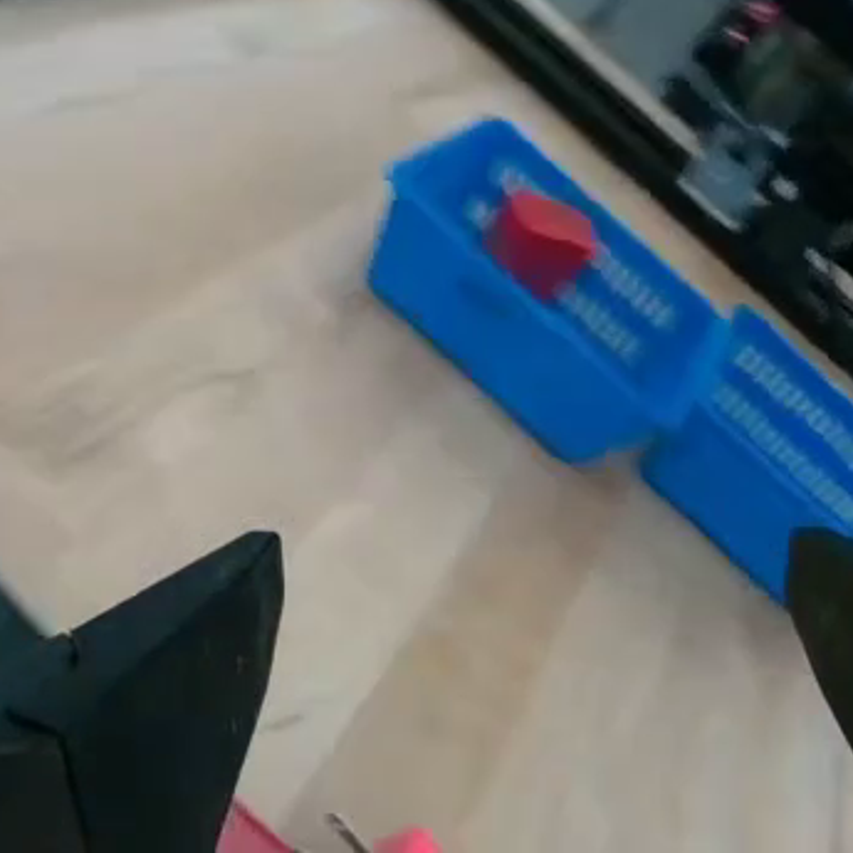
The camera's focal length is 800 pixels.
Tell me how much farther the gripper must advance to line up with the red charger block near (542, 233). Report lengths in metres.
0.255 metres.
